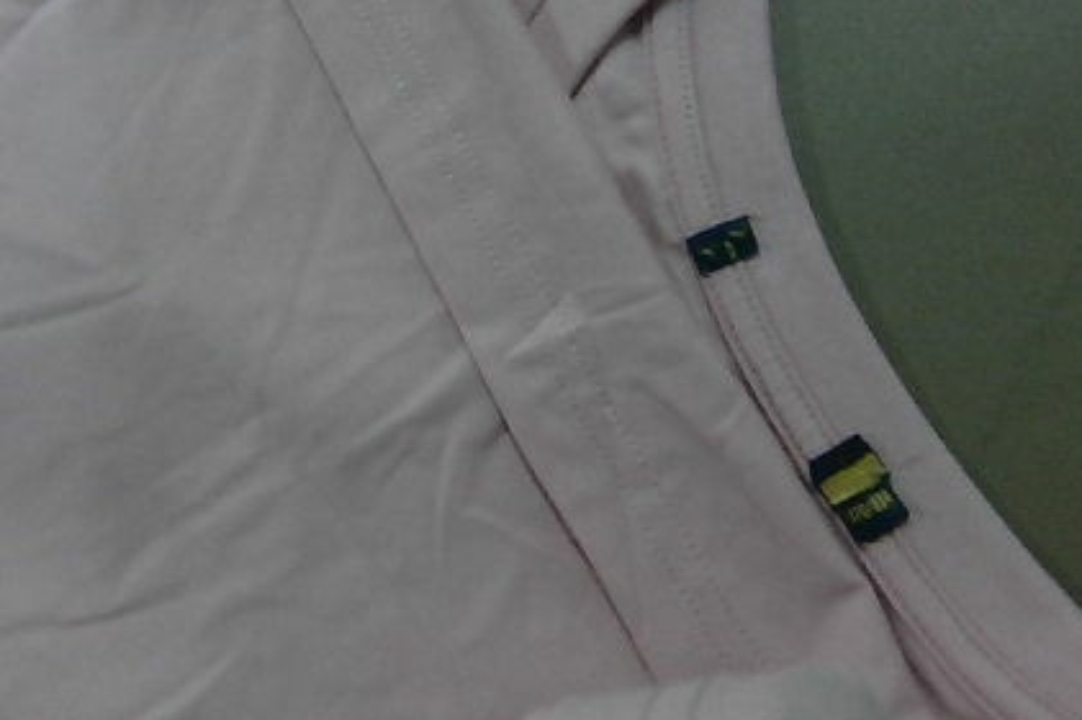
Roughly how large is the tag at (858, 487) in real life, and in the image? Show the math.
Real size ≈ 1.7 cm
Opposite edges: (834, 451), (888, 532)
Size in the image = sqrt((888 - 834)^2 + (532 - 451)^2) = 97 px
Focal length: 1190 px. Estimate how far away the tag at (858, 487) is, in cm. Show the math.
Distance = focal length * real size / size in the image = 1190 * 1.7 / 97 = 20.9 cm
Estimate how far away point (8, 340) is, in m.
0.268
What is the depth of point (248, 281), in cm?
25.4
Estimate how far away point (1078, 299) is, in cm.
21.4
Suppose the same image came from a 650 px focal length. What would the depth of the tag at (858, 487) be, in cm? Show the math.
Distance = focal length * real size / size in the image = 650 * 1.7 / 97 = 11.4 cm
